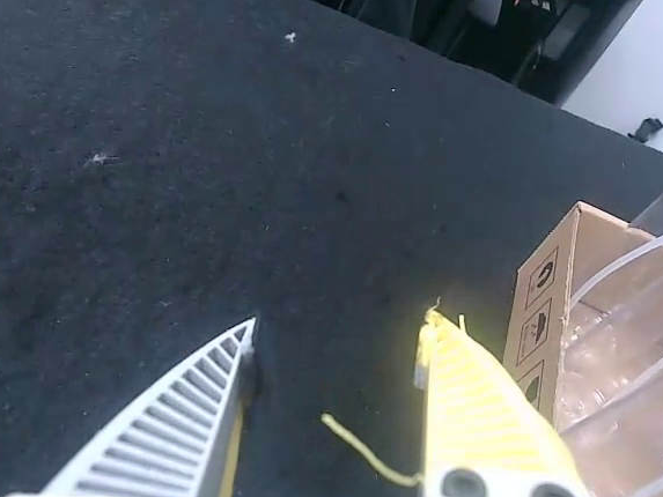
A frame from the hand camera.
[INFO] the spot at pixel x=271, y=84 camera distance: 0.314 m
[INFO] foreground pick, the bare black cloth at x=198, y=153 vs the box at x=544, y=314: the box
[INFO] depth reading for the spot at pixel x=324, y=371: 0.211 m
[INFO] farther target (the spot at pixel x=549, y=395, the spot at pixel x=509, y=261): the spot at pixel x=509, y=261
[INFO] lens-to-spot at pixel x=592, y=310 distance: 0.239 m
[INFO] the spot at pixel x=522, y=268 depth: 0.270 m
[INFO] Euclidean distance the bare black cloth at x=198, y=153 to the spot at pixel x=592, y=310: 0.200 m
